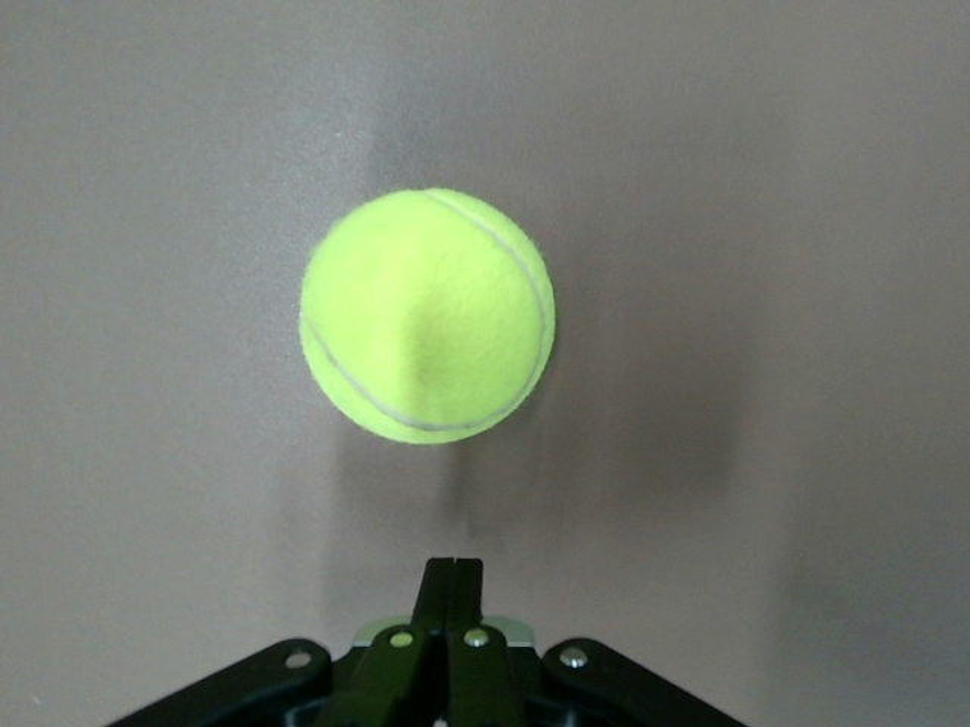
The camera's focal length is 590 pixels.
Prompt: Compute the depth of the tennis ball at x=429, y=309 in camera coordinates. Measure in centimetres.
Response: ~12.9 centimetres

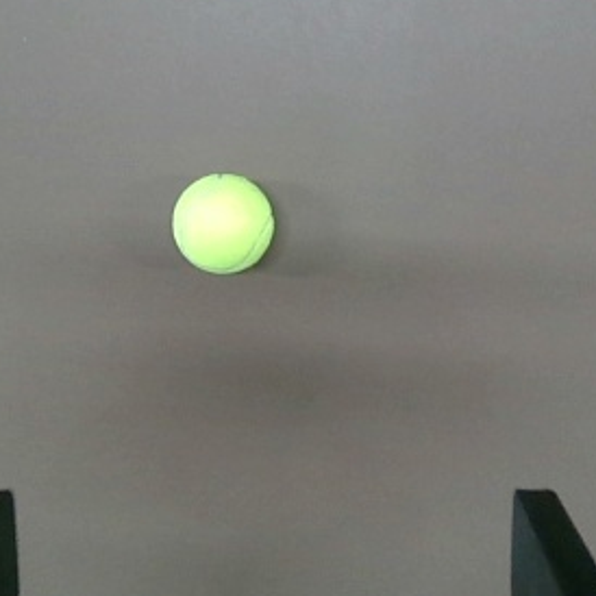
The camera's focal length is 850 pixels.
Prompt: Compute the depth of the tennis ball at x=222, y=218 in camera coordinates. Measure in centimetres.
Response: ~53.5 centimetres

